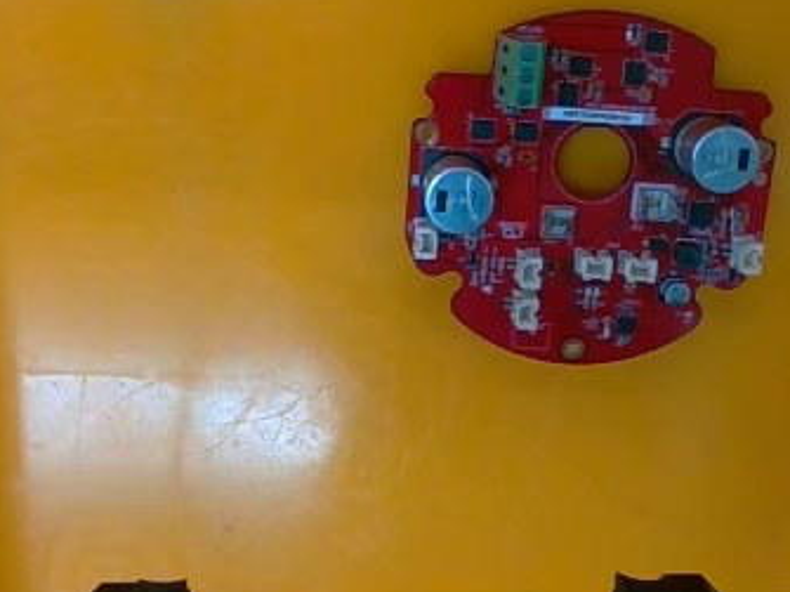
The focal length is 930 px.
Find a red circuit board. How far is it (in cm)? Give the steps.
Position in the image: (538, 270)
Opposite edges: (408, 169), (764, 205)
Span in pixels = √((764 - 408)² + (205 - 169)²) = 358 px
Physical span ≈ 9.1 cm
Distance from the camera = focal length × physical span / span in pixels = 930 × 9.1 / 358 = 23.6 cm
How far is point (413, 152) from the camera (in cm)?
23.1
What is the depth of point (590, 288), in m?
0.237
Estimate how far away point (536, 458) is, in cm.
27.5
